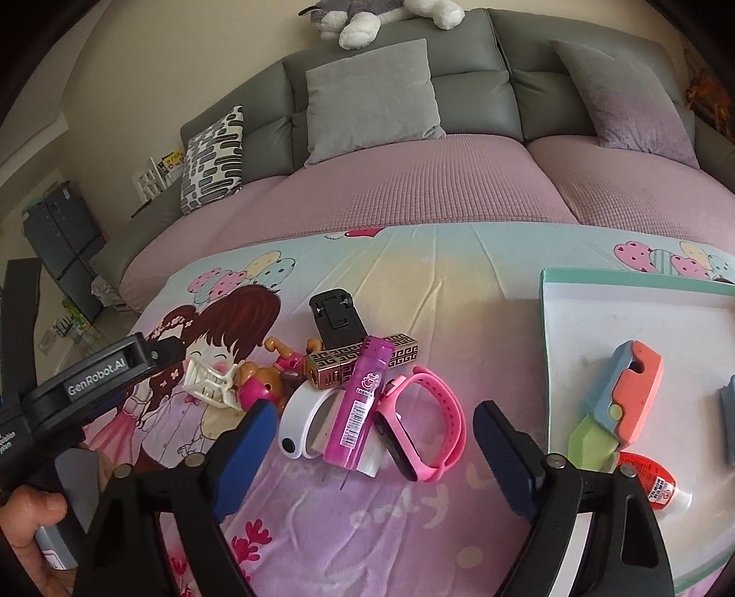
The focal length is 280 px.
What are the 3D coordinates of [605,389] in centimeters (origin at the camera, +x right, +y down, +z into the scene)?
(13.8, 3.9, 12.2)

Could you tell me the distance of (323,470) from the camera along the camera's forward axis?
169 mm

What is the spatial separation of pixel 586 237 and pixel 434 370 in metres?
0.233

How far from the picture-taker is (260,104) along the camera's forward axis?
0.806 metres

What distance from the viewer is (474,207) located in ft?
1.143

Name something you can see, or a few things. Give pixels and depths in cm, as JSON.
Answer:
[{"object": "printed cloth", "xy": [413, 542], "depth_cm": 12.4}, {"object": "pink watch", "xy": [420, 425], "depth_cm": 17.2}]

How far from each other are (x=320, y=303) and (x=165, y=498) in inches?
7.48

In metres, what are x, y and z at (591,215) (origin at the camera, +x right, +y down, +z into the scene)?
(0.325, -0.162, 0.302)

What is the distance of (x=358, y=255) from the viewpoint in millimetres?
312

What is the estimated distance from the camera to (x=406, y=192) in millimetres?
415

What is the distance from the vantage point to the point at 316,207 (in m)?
0.484

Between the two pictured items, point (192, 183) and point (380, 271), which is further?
point (192, 183)

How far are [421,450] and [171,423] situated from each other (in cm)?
25.4

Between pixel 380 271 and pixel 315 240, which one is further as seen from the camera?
pixel 315 240

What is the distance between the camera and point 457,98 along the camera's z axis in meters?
0.596

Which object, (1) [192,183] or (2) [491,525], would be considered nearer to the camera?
(2) [491,525]

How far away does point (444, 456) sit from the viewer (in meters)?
0.143

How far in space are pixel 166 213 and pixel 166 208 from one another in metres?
0.034
